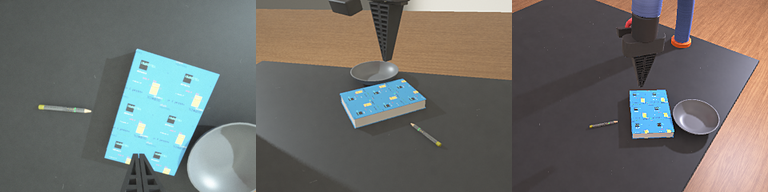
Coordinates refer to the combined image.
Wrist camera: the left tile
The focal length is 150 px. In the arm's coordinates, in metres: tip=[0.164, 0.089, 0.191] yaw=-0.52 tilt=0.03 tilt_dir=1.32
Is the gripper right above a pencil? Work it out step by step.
Pencil: pixel (63, 109)
Going straight down, the gripper lands at: (134, 114)
Offset right in the image ~ -0.118 m
Offset up in the image ~ 0.001 m
Image right, in the arm's axes = (cos(yaw), sin(yaw)) = (cos(-0.52), sin(-0.52)) = (0.868, -0.497)
Image up, in the arm's axes = (-sin(yaw), cos(yaw)) = (0.497, 0.868)
Move = offset right * image right + offset up * image up = -0.118 * (0.868, -0.497) + 0.001 * (0.497, 0.868) = (-0.102, 0.060) m
New position = tip + move = (0.164, 0.089) + (-0.102, 0.060) = (0.062, 0.149) m
Length of the move = sqrt((-0.102)**2 + 0.060**2) = 0.118 m
Lined up (within 0.02 m)? 0.118 >= 0.02, so no
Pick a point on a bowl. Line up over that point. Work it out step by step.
Bowl: pixel (224, 159)
Going straight down, the gripper lands at: (134, 114)
Offset right in the image ~ 0.173 m
Offset up in the image ~ -0.095 m
Image right, in the arm's axes = (cos(yaw), sin(yaw)) = (cos(-0.52), sin(-0.52)) = (0.868, -0.497)
Image up, in the arm's axes = (-sin(yaw), cos(yaw)) = (0.497, 0.868)
Move = offset right * image right + offset up * image up = 0.173 * (0.868, -0.497) + (-0.095) * (0.497, 0.868) = (0.103, -0.168) m
New position = tip + move = (0.164, 0.089) + (0.103, -0.168) = (0.267, -0.079) m
Length of the move = sqrt(0.103**2 + (-0.168)**2) = 0.197 m
Lined up before moving (within 0.02 m)? 0.197 >= 0.02, so no
